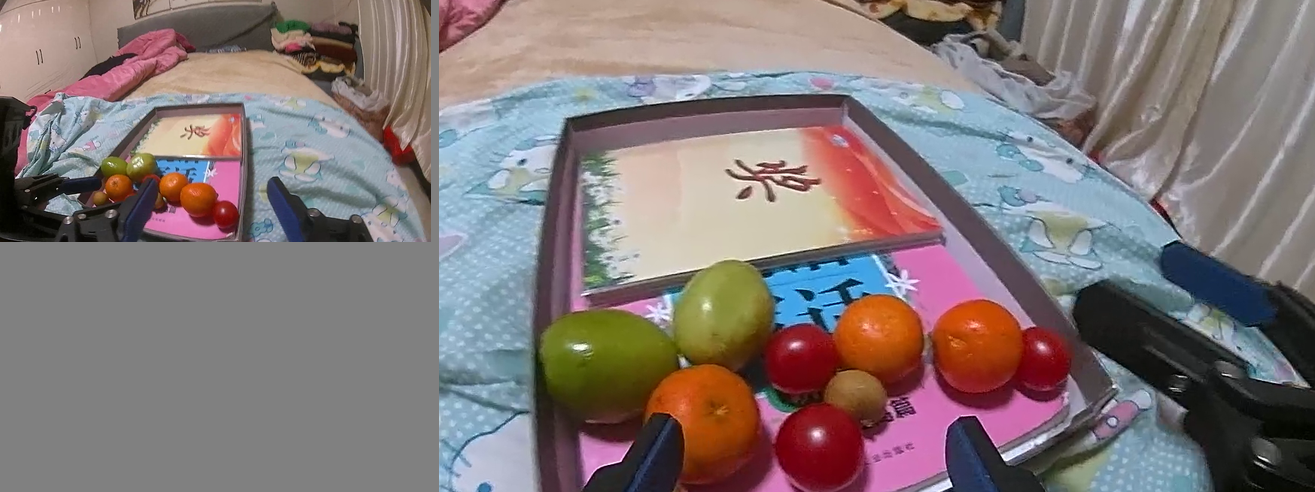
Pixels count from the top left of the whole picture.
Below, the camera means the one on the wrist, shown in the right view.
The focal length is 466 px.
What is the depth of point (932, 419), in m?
0.186
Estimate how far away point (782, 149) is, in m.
0.309
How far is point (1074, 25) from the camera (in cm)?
128.5
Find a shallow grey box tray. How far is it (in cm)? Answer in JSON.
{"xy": [555, 209], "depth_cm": 21.8}
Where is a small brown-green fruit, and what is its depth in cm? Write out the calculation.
Location: (855, 395)
Endpoints: (831, 378), (885, 411)
Size in the image = √((885 − 831)² + (411 − 378)²) = 63 px
Actual size ≈ 2.4 cm
Depth = focal length × actual size / size in the image = 466 × 2.4 / 63 = 17.8 cm
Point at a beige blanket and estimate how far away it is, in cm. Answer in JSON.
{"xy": [677, 21], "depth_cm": 59.9}
